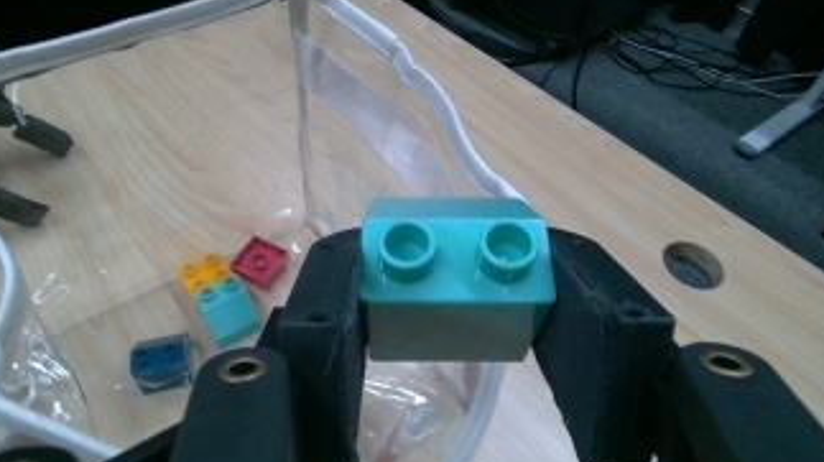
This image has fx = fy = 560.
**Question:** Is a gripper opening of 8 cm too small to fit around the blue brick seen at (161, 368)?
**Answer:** no

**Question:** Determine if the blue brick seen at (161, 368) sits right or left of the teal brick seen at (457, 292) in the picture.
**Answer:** left

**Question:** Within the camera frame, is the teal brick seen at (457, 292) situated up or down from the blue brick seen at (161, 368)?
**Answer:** up

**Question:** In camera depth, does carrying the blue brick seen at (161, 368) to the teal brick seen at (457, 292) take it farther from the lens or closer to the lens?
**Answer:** closer

